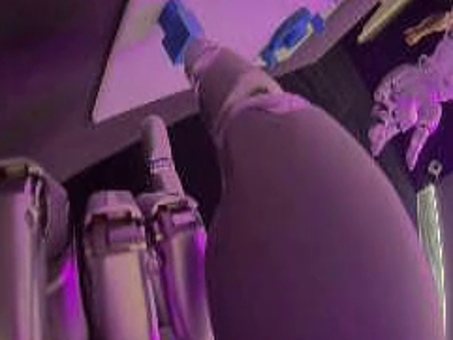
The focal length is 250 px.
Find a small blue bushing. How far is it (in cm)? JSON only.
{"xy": [177, 21], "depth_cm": 12.7}
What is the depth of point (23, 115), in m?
0.121
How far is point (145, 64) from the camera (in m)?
0.171
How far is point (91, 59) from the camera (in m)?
0.132
